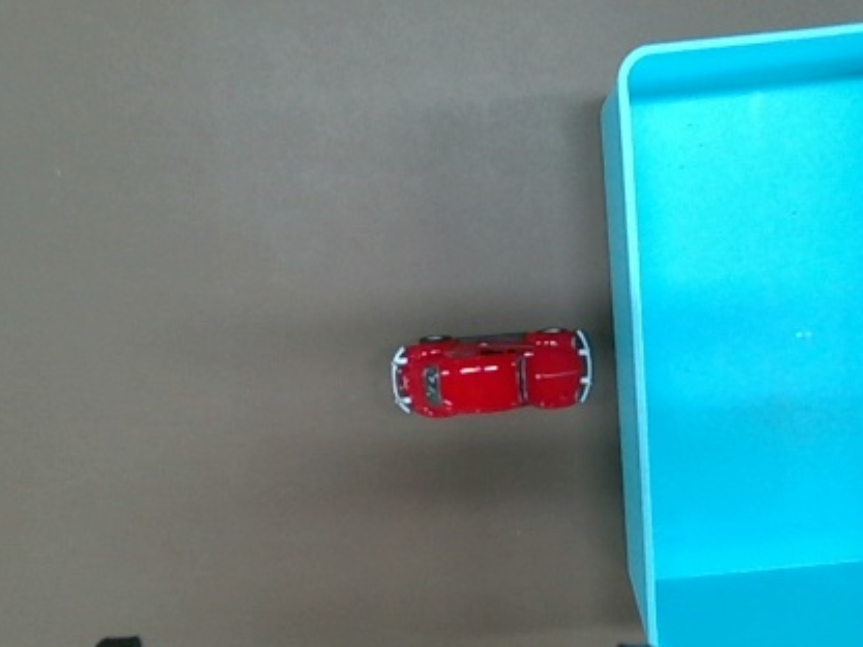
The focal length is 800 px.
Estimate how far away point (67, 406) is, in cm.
49.2
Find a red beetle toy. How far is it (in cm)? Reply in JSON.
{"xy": [491, 377], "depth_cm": 44.0}
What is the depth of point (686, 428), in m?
0.489
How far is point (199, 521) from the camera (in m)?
0.508
